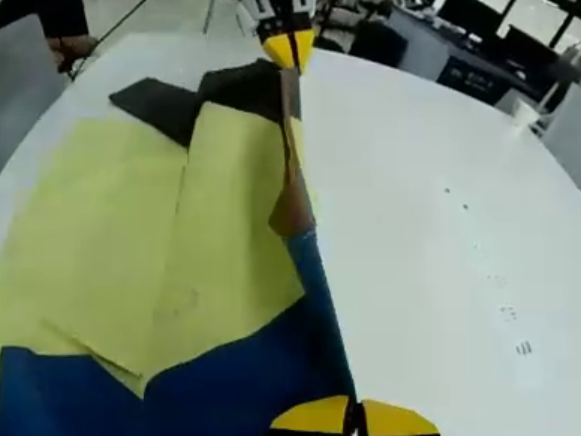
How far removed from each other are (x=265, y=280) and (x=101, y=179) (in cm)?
20.4

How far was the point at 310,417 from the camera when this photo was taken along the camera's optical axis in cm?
8.5

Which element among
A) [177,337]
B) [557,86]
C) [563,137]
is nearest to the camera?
[177,337]

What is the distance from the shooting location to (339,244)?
0.283 m

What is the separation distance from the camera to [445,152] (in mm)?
467

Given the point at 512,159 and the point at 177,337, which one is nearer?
the point at 177,337

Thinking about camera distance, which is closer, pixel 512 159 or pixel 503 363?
pixel 503 363

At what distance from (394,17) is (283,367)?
3.055 m

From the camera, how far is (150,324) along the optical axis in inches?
7.84

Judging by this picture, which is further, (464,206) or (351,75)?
(351,75)

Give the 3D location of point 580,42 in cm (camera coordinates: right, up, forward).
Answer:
(203.3, 145.3, 135.5)

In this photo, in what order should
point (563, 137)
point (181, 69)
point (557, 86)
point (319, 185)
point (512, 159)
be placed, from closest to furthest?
point (319, 185), point (181, 69), point (512, 159), point (563, 137), point (557, 86)

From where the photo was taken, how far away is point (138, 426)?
15.0 cm

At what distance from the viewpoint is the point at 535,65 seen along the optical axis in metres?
1.879

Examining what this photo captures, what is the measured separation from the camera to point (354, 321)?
23.1 cm

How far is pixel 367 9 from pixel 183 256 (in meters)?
4.815

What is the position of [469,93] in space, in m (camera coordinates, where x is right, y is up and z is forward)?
(1.237, 0.947, 1.918)

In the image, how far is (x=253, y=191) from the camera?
280mm

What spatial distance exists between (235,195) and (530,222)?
1.449ft

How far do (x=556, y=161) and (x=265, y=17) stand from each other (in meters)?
0.885

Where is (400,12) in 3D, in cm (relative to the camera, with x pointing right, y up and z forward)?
(86.2, 186.3, 228.1)

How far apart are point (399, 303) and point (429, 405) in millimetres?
91

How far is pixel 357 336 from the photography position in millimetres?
223
